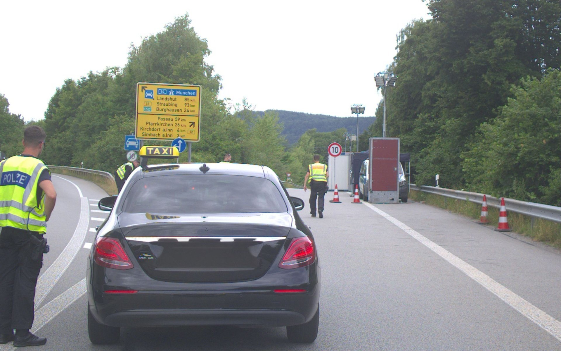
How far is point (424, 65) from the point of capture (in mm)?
59669

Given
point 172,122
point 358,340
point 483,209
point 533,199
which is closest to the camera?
point 358,340

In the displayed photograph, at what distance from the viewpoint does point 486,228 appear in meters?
23.9

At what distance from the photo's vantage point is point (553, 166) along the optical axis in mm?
24008

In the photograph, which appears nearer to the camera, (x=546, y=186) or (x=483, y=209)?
(x=546, y=186)

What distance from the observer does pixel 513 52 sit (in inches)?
1565

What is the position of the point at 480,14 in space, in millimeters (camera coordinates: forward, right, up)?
(41443, 8367, 6469)

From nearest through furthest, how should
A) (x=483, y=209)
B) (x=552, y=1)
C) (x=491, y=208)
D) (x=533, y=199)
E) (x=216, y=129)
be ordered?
1. (x=533, y=199)
2. (x=491, y=208)
3. (x=483, y=209)
4. (x=552, y=1)
5. (x=216, y=129)

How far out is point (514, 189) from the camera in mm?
25139

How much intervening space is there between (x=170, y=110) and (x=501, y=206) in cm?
2846

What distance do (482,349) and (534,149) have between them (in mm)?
16241

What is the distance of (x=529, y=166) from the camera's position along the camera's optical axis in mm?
25147

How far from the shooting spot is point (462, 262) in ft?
50.9

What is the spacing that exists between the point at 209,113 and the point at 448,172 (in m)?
20.6

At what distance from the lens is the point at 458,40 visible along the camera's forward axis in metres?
42.2

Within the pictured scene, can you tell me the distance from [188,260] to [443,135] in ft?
166

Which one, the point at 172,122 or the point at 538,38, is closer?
the point at 538,38

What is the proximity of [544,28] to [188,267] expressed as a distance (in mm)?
38086

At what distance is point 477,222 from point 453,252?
9.97 m

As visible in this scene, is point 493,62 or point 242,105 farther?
point 242,105

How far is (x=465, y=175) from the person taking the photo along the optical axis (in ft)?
143

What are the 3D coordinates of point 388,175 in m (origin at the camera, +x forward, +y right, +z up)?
(41.19, 4.53, -0.13)

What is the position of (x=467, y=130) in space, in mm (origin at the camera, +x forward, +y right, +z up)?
(44327, 8359, 1818)
